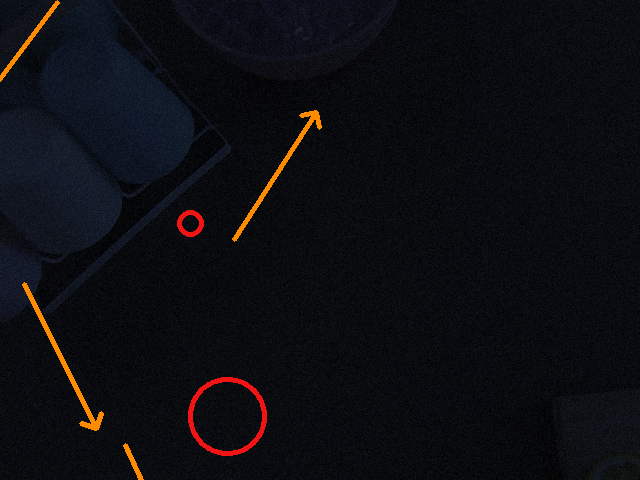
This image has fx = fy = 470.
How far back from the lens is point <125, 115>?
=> 11.7 in
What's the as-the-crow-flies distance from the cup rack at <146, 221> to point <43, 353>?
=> 5.9 in
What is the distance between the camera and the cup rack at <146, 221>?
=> 16.8 in
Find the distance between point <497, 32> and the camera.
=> 17.1 in
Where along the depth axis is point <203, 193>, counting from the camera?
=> 16.9 in
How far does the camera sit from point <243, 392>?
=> 15.8 in
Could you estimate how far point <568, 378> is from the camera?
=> 15.2 in
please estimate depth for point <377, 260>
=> 16.2 in
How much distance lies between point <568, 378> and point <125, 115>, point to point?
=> 15.5 in
